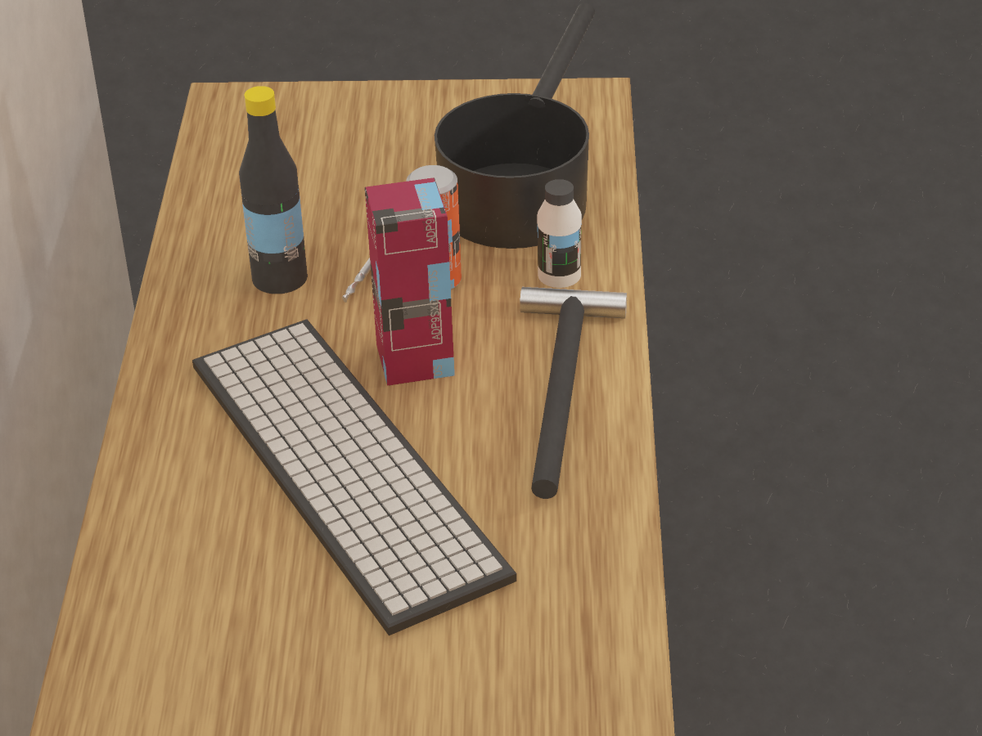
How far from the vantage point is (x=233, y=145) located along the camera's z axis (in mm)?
2405

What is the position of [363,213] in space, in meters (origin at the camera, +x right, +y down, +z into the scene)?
(-0.143, -0.174, 2.291)

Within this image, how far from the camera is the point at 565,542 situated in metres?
1.875

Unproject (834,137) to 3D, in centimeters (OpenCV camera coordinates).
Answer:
(63.4, -42.5, 376.3)

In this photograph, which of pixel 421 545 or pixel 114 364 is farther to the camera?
pixel 114 364

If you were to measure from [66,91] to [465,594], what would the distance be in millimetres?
907

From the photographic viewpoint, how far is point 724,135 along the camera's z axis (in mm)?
3778

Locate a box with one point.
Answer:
(411,280)

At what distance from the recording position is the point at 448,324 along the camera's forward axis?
2021mm

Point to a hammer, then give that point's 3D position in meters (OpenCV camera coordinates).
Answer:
[563,368], at (0.072, 0.000, 2.030)

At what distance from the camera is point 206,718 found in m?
1.722

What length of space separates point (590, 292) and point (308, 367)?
30.6 cm

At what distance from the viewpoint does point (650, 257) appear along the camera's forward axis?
3490 mm

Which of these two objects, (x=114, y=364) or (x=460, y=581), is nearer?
(x=460, y=581)

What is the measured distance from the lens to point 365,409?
200.2cm

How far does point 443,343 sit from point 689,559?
99.4cm

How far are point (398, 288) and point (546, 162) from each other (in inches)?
16.66

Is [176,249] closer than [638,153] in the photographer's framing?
Yes

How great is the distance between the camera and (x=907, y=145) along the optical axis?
373.6cm
